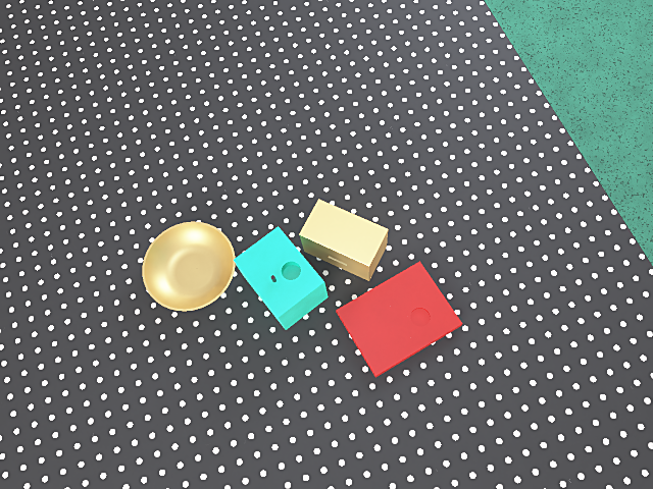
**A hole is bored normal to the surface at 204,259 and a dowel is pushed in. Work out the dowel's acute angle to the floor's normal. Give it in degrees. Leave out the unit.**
0

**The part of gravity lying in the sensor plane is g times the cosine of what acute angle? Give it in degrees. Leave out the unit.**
69

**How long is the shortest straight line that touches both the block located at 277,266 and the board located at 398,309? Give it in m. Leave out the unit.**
0.025

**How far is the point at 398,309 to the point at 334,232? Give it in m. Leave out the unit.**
0.139

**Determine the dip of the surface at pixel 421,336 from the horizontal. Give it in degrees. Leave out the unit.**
0

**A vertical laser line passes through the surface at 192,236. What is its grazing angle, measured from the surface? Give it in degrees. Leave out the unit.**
47

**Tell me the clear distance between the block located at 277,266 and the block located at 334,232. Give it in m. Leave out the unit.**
0.016

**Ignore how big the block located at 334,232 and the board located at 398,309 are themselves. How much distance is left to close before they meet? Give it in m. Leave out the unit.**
0.015

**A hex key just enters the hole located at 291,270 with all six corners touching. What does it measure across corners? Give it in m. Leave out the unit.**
0.026

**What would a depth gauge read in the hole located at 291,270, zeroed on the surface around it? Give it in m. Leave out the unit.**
0.015

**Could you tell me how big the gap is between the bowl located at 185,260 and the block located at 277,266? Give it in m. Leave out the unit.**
0.007

